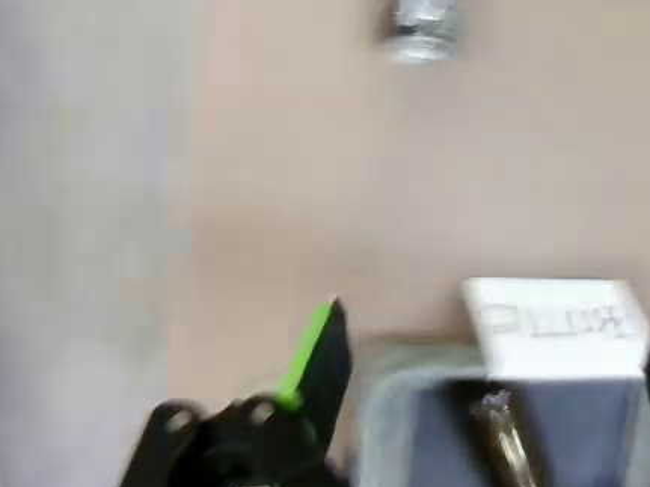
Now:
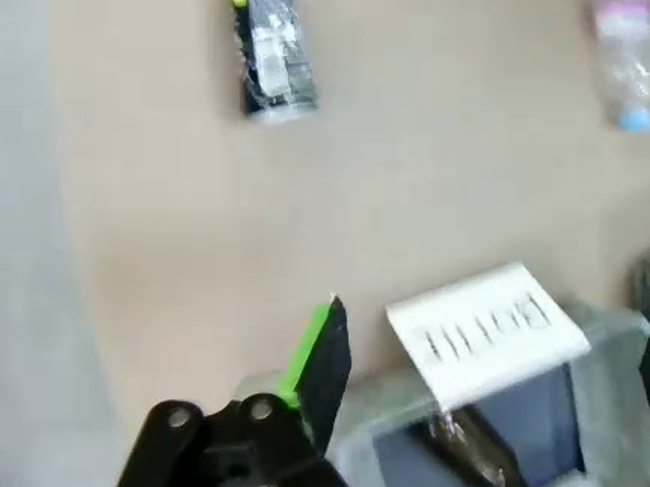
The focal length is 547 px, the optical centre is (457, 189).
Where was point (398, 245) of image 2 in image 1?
[495, 220]
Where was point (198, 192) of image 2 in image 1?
[319, 102]
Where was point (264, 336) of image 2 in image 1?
[334, 263]
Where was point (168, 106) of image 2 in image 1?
[316, 18]
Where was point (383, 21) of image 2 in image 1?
[535, 7]
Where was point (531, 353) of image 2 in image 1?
[598, 360]
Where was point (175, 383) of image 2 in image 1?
[228, 278]
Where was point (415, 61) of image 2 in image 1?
[557, 51]
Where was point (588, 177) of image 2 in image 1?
out of view
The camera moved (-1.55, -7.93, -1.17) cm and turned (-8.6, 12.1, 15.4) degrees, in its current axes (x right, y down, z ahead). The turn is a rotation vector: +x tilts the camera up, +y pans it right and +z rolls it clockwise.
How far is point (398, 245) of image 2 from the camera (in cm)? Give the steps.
In image 1: (495, 220)
Lens distortion: small
Without the rotation = (495, 220) rotated by (8.6, -12.1, -15.4) degrees = (376, 143)
Shift in y = 143 - 245 = -102 px
Pixels from centre = 143 - 189 = -46 px
Depth = (focal length * move down - pixels from centre * move ahead) / shift = (547 * (-7.93) - (-46) * (-1.17)) / (-102) = (-4337.71 - 53.82) / (-102) = -4391.53 / (-102) = 43.1 cm
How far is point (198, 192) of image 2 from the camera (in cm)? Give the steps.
In image 1: (319, 102)
Lens distortion: too large to triangulate
Estimated depth: about 35.3 cm
